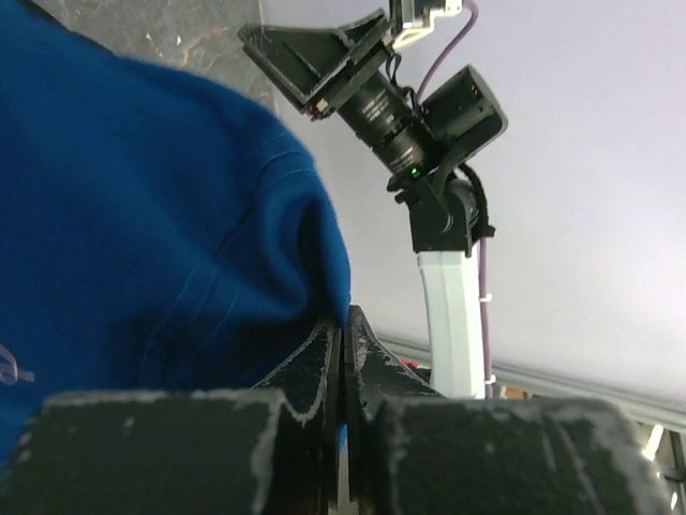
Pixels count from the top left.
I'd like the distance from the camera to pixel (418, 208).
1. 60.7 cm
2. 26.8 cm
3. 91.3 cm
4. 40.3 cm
4
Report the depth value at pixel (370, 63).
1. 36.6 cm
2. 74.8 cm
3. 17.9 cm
1
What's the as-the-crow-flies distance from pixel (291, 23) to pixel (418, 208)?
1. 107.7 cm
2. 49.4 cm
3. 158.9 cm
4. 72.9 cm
2
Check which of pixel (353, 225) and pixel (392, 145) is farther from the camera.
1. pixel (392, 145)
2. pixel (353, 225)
2
